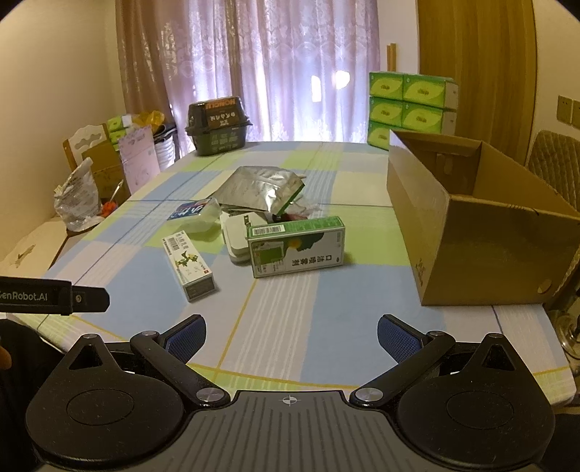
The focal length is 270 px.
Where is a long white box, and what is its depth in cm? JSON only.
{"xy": [187, 267], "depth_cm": 31.6}
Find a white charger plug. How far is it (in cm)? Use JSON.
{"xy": [237, 236], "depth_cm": 35.4}
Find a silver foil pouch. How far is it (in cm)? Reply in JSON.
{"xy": [263, 187], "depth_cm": 37.9}
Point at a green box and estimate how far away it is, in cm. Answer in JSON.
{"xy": [295, 246], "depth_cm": 32.0}
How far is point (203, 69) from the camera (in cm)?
141.9
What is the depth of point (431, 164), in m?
0.484
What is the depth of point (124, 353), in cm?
7.4
